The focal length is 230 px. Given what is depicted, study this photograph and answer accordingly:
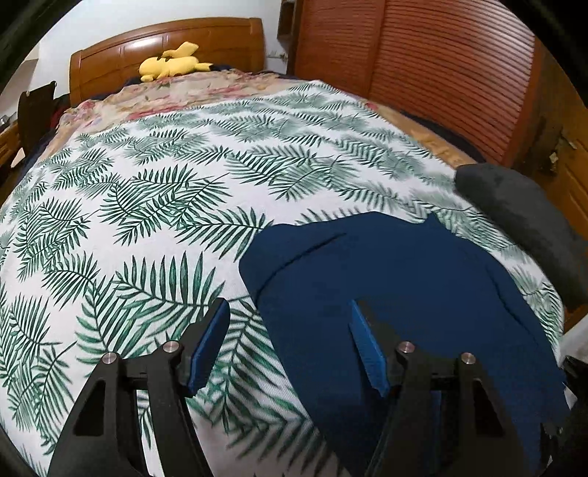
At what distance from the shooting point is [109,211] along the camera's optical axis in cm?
22.0

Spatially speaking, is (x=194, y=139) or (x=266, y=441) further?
(x=194, y=139)

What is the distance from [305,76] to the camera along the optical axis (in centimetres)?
103.6

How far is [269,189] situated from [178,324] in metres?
0.188

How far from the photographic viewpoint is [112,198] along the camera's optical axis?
23.9 cm

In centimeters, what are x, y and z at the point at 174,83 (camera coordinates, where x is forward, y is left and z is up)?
(81.9, 58.5, 82.7)

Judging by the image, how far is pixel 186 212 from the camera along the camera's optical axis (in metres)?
0.231

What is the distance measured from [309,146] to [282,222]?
0.204m

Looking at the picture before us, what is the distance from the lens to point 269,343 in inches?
5.74

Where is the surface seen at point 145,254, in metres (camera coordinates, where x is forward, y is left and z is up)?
(0.186, 0.138, -0.007)

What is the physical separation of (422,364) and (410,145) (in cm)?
51.4

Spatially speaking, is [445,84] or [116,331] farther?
[445,84]

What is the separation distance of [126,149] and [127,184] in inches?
6.49

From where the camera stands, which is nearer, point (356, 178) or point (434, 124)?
point (356, 178)

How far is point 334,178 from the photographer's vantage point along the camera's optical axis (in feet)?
0.987

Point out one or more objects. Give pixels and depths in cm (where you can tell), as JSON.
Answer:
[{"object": "yellow plush toy", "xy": [173, 62]}, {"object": "wooden headboard", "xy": [165, 40]}, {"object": "garment", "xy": [397, 279]}, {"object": "bedspread", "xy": [147, 206], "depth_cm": 23.5}, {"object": "grey cushion", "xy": [522, 220]}]

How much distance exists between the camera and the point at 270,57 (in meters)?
1.230

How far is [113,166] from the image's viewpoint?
0.971 feet
